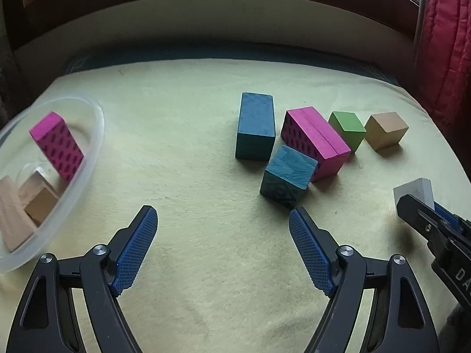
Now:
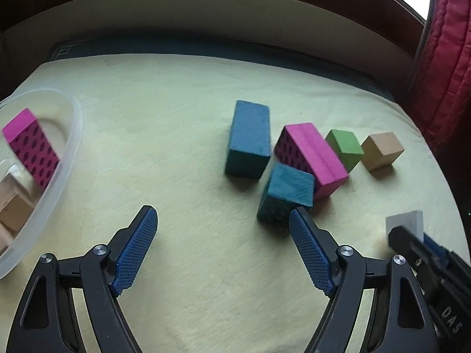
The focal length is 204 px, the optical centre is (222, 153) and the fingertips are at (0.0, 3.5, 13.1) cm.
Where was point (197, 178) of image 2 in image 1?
[211, 164]
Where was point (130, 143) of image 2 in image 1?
[148, 139]
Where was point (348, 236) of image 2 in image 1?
[356, 210]
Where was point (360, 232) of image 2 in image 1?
[369, 206]
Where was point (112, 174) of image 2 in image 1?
[133, 167]
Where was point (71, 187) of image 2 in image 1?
[95, 180]
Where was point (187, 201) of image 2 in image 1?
[202, 184]
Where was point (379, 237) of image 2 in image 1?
[389, 211]
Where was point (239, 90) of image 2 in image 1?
[246, 86]
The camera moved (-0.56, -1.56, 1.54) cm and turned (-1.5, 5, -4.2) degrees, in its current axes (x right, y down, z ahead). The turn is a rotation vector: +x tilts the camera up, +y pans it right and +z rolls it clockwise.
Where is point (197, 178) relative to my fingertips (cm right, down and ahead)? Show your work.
Match in image 1: (211, 164)
Lens distortion: small
Corrected for the turn = (211, 164) rotated by (1.5, -5, 4.2) degrees = (192, 157)
Parallax in y = 157 - 178 = -21 px
Pixels from centre = 157 - 153 = 4 px
Depth = (focal length * move down - pixels from centre * move ahead) / parallax = (204 * (-1.56) - 4 * 1.54) / (-21) = (-318.24 - 6.16) / (-21) = -324.4 / (-21) = 15.4 cm
Right of the camera = (x - centre x) * depth / focal length = (197 - 222) * 15.4 / 204 = -1.9 cm
Down from the camera = (y - centre y) * depth / focal length = (178 - 153) * 15.4 / 204 = 1.9 cm
From the fingertips = (right, down, depth) - fingertips = (-1.9, 1.9, 15.4) - (0.0, 3.5, 13.1) = (-1.9, -1.6, 2.3) cm
If I closed now, would that point be between the fingertips? no
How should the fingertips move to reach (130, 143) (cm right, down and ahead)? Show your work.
Match in image 1: (148, 139)
Lens distortion: small
Corrected for the turn = (148, 139) rotated by (1.5, -5, 4.2) degrees = (128, 127)
Parallax in y = 127 - 143 = -16 px
Pixels from centre = 127 - 153 = -26 px
Depth = (focal length * move down - pixels from centre * move ahead) / parallax = (204 * (-1.56) - (-26) * 1.54) / (-16) = (-318.24 - (-40.04)) / (-16) = -278.2 / (-16) = 17.4 cm
Right of the camera: about -8.5 cm
Down from the camera: about -0.9 cm
From the fingertips = (right, down, depth) - fingertips = (-8.5, -0.9, 17.4) - (0.0, 3.5, 13.1) = (-8.5, -4.4, 4.3) cm
If I closed now, would that point be between the fingertips? no
